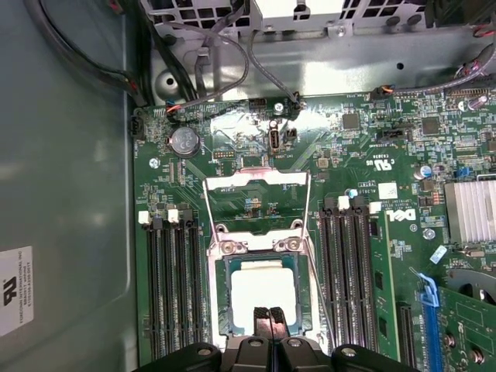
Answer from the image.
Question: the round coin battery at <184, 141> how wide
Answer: 2.3 cm

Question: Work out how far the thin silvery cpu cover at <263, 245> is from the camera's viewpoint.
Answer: 21.4 cm

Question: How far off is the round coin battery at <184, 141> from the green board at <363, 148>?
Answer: 13.1 cm

